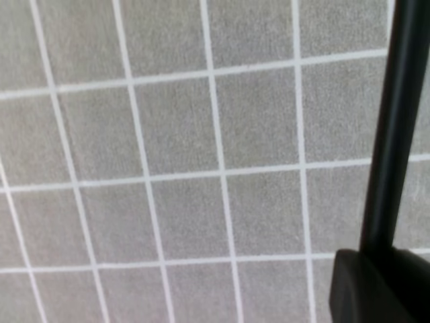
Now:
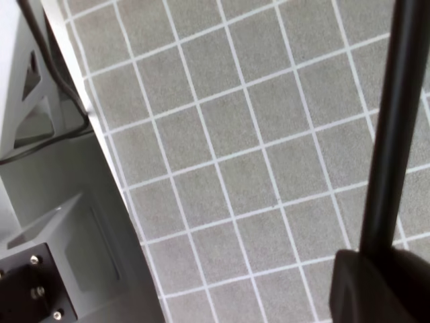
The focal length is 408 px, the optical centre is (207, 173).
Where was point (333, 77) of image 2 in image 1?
out of view
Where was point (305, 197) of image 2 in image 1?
[15, 91]
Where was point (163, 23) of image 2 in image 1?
out of view
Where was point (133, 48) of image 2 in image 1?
out of view
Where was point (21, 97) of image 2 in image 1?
out of view
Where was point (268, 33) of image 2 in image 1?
out of view
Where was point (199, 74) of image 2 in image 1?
out of view
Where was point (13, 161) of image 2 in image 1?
out of view
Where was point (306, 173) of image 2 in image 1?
[16, 54]
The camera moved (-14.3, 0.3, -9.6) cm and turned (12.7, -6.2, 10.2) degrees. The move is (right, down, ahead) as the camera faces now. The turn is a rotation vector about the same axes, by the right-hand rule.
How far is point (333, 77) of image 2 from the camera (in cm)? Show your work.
Same point in image 1: out of view, so can't triangulate
Depth ≈ 28.8 cm
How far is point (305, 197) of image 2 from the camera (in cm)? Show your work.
Same point in image 1: (15, 91)
Lens distortion: small
Corrected for the turn = (15, 91) rotated by (-12.7, 6.2, -10.2) degrees = (65, 213)
Shift in x = 65 - 305 = -240 px
Pixels from centre = 65 - 207 = -142 px
Depth = (focal length * move right - pixels from centre * move ahead) / shift = (408 * (-14.3) - (-142) * (-9.6)) / (-240) = (-5834.4 - 1363.2) / (-240) = -7197.6 / (-240) = 30.0 cm
